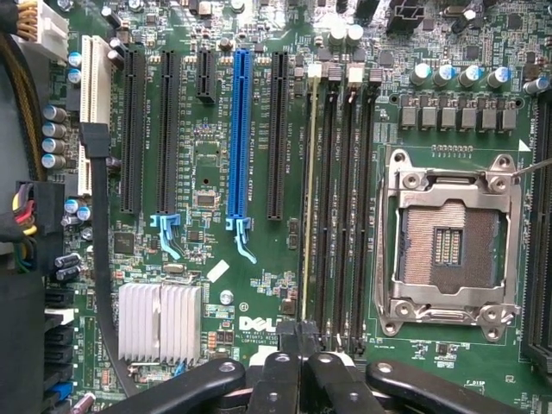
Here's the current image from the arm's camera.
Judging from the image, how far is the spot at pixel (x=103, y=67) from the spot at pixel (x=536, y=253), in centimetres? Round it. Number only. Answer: 25
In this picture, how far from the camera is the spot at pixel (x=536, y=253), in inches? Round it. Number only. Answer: 7
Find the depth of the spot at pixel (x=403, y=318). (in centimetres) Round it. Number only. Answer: 18
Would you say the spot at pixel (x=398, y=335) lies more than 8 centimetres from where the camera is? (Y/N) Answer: Y
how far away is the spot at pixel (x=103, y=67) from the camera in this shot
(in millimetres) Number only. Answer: 184
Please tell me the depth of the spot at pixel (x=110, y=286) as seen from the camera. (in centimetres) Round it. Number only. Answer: 20
